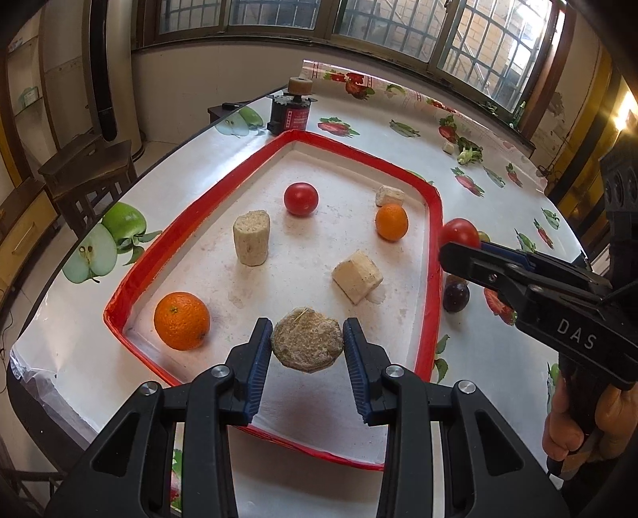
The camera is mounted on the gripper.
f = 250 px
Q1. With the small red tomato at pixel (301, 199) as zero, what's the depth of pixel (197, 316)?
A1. -3 in

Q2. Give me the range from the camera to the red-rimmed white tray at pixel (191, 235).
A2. 7 in

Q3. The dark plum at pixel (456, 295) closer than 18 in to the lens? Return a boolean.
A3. True

